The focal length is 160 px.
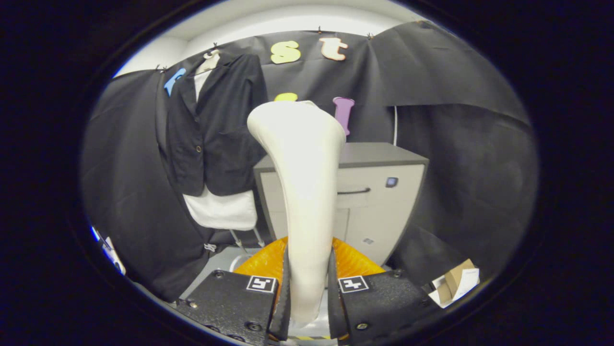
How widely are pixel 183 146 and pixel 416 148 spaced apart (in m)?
1.146

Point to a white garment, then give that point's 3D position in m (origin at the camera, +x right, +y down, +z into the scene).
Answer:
(222, 211), at (-0.320, 0.133, 0.493)

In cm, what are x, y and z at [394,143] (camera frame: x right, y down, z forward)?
(55.5, -27.1, 92.2)

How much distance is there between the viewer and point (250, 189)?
48.6 cm

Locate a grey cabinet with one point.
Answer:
[384, 192]

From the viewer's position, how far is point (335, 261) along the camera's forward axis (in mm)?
99

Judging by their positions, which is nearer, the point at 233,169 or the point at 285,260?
the point at 285,260

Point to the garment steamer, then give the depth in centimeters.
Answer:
[302,183], 11.7 centimeters

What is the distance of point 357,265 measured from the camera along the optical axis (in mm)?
89

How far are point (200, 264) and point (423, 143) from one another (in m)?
2.112

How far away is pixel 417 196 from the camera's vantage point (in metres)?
0.461

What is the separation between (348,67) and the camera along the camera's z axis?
2.420 feet

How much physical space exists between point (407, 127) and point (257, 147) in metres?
0.857

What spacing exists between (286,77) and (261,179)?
30.06 inches

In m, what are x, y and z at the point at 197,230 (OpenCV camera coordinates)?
(-1.081, 0.559, 1.141)

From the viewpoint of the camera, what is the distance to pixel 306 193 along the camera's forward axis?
0.381ft

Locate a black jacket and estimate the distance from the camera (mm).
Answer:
[211,139], 422 mm

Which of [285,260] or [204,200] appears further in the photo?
[204,200]

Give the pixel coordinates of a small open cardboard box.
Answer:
(455, 284)

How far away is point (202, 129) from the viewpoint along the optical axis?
40.9 cm

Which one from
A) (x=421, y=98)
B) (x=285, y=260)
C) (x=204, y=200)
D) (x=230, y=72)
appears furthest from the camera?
(x=421, y=98)

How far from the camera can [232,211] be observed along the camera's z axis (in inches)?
19.51
